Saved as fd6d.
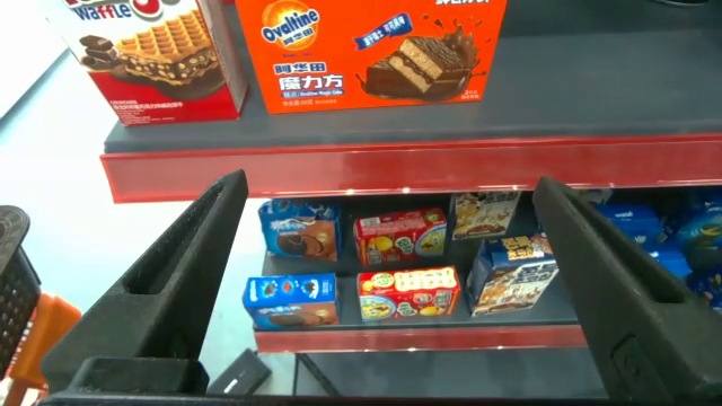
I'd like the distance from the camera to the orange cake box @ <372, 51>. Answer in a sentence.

Along the camera's viewing axis, the orange cake box @ <372, 51> is 9.3in out.

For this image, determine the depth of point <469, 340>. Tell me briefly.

The estimated depth of point <469, 340> from the camera is 20.9in.

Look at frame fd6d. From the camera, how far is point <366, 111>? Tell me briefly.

The photo places point <366, 111> at a depth of 10.6in.

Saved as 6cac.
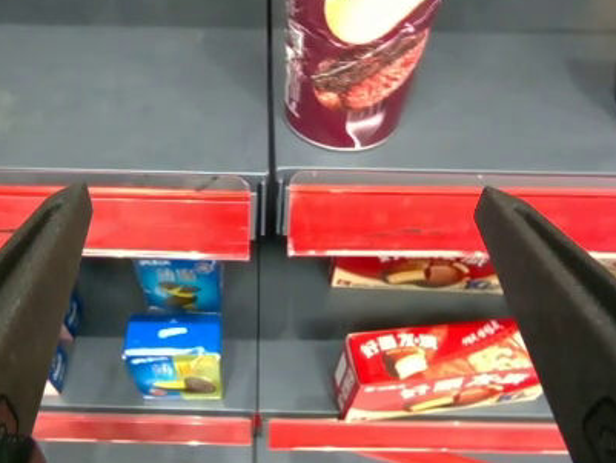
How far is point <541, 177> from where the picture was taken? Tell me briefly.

Measured from the camera, point <541, 177> is 10.7in away.

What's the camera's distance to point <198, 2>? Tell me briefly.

The camera sees point <198, 2> at a depth of 14.1in.

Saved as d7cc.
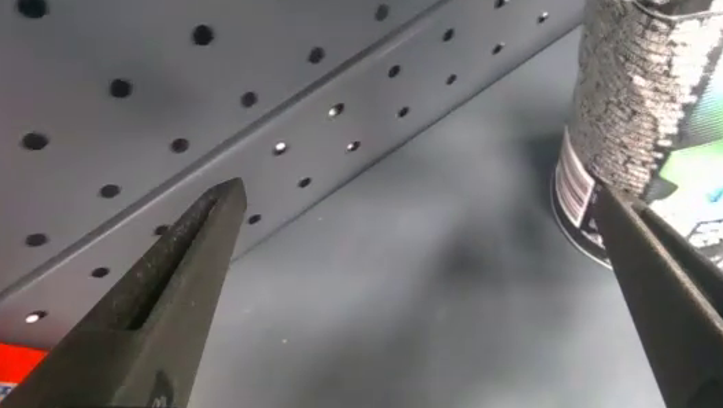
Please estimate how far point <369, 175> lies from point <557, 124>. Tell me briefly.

As the crow flies, point <369, 175> to point <557, 124> is 3.3in.

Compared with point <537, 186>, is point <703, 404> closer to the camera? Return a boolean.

True

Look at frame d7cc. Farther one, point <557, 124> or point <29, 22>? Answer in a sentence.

Between point <557, 124> and point <29, 22>, the object deeper in the scene is point <557, 124>.

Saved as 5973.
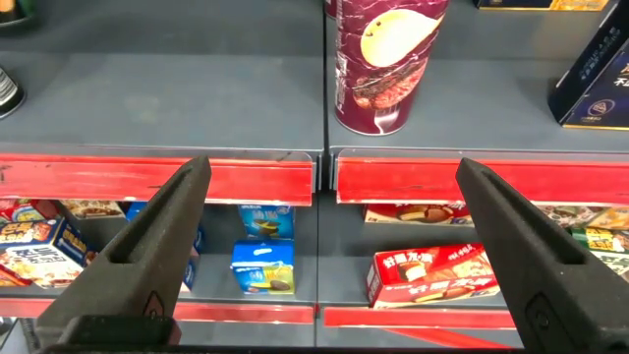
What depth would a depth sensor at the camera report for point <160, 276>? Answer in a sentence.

From where the picture was taken, point <160, 276> is about 3.1in away.

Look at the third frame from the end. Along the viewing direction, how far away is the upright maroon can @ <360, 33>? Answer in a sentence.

The distance from the camera to the upright maroon can @ <360, 33> is 8.6in.

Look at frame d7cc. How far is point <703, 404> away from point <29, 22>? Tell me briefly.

Measured in 3D, the distance from point <703, 404> to point <29, 22> is 6.0in.

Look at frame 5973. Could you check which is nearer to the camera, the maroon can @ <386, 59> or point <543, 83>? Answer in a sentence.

In the depth comparison of the maroon can @ <386, 59> and point <543, 83>, the closer one is the maroon can @ <386, 59>.

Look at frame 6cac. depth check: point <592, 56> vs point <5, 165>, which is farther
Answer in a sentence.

Between point <592, 56> and point <5, 165>, the one lying at greater depth is point <592, 56>.

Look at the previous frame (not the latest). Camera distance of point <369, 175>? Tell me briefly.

The camera depth at point <369, 175> is 7.7in.

